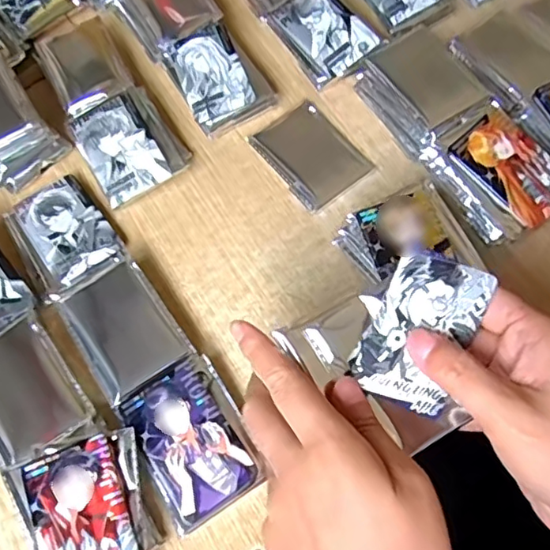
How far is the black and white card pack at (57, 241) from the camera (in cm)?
43.2
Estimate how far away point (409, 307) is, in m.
0.306
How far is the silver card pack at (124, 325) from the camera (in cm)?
39.3
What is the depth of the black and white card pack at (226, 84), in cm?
47.9
